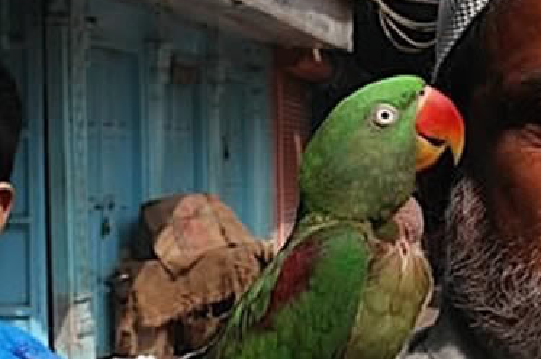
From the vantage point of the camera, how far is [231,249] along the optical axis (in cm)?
873

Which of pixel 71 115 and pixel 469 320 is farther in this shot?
pixel 71 115

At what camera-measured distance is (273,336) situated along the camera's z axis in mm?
1889

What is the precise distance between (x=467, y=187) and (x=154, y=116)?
26.3 ft

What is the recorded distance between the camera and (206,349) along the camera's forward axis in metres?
2.01

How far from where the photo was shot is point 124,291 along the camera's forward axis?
26.8ft

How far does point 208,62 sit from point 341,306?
917 cm

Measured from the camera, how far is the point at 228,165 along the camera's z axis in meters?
11.9

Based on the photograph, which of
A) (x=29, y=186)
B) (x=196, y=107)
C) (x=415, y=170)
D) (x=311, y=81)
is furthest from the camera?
(x=311, y=81)

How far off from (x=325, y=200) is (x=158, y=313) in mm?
6251

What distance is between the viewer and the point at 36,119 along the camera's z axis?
7.43 metres

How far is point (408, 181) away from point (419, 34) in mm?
12825

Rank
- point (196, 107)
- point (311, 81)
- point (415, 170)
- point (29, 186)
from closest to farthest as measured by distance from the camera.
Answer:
point (415, 170) < point (29, 186) < point (196, 107) < point (311, 81)

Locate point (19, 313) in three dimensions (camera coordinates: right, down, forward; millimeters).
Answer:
(-1646, 880, 7398)

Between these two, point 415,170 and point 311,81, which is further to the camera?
point 311,81

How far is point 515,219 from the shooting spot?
1.38 meters

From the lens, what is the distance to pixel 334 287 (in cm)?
188

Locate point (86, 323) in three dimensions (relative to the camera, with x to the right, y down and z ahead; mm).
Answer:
(-1268, 993, 7767)

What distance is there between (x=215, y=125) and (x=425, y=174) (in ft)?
30.6

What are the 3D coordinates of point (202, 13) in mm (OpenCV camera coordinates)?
(-588, -1433, 9715)

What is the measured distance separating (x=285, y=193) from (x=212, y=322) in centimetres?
563

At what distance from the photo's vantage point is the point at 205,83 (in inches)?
428

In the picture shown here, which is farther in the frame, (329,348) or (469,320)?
(329,348)
